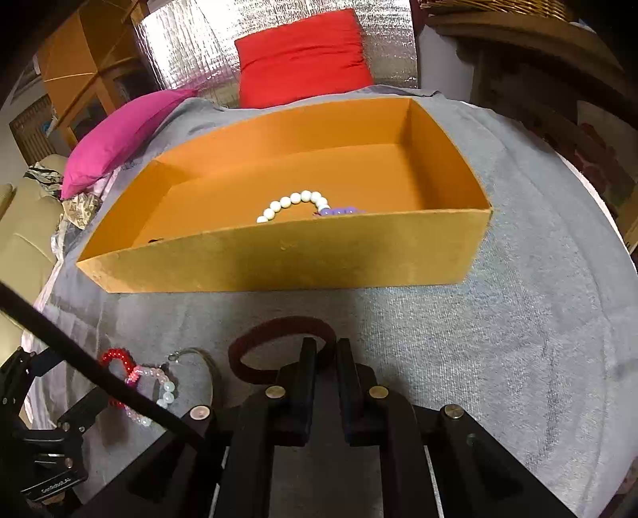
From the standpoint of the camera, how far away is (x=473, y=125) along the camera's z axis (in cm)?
25.5

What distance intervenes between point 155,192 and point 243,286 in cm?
27.1

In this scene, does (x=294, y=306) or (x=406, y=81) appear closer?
(x=294, y=306)

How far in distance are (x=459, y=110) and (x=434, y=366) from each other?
0.421 m

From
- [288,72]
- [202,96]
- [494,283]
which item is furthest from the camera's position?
[202,96]

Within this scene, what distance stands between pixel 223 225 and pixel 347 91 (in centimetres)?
56.8

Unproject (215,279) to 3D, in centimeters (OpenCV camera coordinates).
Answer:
(-7.5, -0.1, 15.8)

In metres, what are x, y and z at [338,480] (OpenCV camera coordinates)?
(0.008, 0.101, 0.093)

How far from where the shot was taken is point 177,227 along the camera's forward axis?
24.3 centimetres

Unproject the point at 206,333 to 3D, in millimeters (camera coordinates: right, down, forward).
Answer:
(-82, 37, 157)

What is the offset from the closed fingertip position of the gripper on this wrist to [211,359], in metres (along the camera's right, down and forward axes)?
(-0.075, 0.015, 0.015)

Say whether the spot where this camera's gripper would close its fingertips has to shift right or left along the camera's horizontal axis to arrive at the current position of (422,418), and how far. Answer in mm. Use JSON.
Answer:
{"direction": "right", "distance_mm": 33}

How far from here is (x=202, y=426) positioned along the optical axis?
0.198 feet

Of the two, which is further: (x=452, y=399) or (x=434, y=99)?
(x=434, y=99)

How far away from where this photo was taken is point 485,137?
0.233m

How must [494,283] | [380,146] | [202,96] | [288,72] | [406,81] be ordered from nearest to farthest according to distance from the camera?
[494,283]
[380,146]
[288,72]
[406,81]
[202,96]

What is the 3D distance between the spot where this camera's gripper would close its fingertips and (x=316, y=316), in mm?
25

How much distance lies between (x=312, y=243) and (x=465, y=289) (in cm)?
10.3

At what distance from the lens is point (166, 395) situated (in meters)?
0.128

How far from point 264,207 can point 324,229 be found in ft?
0.437

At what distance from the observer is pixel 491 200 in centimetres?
17.7

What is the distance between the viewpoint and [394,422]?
0.208 feet

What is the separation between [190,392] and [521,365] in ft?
0.687

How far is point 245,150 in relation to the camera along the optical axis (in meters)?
0.270

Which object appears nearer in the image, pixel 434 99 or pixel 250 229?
pixel 250 229

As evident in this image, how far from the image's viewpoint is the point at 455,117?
0.913 feet

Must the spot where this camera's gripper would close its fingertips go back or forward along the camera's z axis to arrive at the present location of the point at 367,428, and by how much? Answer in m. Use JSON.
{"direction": "back", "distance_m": 0.062}
